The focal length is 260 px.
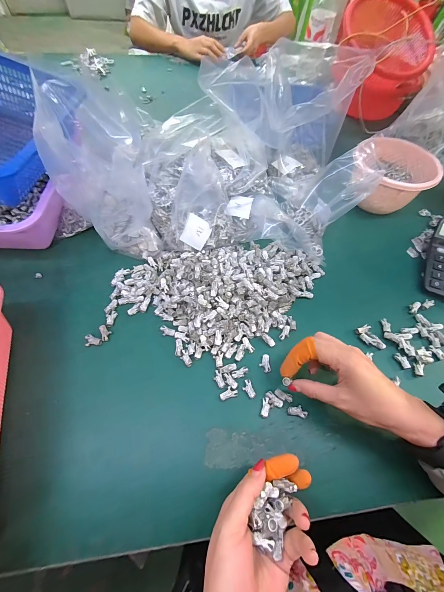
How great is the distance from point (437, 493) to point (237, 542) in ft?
0.714

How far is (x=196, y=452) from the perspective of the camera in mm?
287

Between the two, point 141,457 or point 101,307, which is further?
point 101,307

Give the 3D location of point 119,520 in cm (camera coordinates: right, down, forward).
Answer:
(-9.9, 21.7, 24.8)

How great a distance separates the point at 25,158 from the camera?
320 mm

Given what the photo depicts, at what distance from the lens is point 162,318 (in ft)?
1.203

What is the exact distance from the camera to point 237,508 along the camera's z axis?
8.48 inches

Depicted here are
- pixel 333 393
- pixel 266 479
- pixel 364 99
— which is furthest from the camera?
pixel 364 99

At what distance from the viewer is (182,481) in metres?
0.272

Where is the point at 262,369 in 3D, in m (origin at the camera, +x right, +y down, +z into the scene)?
(0.053, 0.097, 0.339)

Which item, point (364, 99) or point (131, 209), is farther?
point (364, 99)

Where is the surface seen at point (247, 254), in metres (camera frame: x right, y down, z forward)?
(0.040, -0.065, 0.402)

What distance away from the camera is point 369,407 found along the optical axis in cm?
24.8

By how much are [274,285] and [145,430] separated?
24.6 centimetres

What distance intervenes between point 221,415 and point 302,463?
0.103 m

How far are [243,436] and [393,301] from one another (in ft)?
1.050

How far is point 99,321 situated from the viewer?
361 millimetres

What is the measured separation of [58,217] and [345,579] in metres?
0.604

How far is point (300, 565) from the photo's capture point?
271mm

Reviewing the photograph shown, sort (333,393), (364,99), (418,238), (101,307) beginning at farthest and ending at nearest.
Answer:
(364,99) → (418,238) → (101,307) → (333,393)

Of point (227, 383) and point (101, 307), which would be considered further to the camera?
point (101, 307)

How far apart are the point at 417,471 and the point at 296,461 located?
0.485 feet

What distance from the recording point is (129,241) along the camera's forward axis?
0.425m
